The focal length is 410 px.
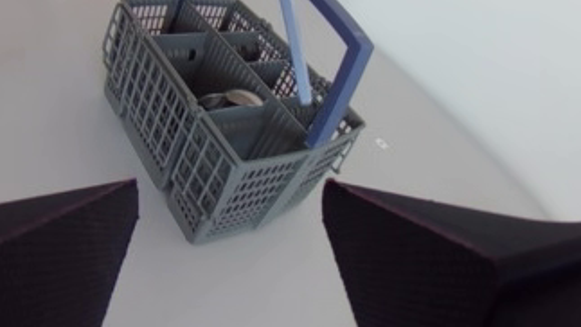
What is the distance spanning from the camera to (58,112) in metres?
0.363

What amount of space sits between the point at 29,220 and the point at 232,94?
27.6 centimetres

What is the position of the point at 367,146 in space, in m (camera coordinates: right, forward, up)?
(0.108, 0.566, 0.022)

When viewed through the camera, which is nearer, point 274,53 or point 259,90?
point 259,90

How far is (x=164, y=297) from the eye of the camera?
0.299 metres

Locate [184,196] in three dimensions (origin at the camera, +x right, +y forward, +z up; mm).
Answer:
(-84, 322, -28)

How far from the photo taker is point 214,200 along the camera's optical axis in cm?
29.3

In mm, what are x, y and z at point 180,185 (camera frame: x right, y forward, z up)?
(-87, 320, -19)

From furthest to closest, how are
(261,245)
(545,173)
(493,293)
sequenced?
(545,173) → (261,245) → (493,293)

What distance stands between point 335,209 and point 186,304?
9.46 inches

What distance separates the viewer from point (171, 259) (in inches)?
12.78

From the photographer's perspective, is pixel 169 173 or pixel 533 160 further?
pixel 533 160

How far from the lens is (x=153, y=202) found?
1.161ft

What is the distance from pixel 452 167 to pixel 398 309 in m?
0.605

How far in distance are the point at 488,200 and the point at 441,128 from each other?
165mm

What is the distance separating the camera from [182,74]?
0.385m

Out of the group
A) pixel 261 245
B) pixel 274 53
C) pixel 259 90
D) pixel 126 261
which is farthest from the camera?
pixel 274 53

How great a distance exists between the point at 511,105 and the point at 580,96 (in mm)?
141

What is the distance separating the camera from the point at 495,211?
1.962 ft

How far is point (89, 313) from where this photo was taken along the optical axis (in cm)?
8.0

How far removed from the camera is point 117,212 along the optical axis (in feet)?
0.307

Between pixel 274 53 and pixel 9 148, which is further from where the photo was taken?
pixel 274 53

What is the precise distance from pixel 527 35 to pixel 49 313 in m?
0.785
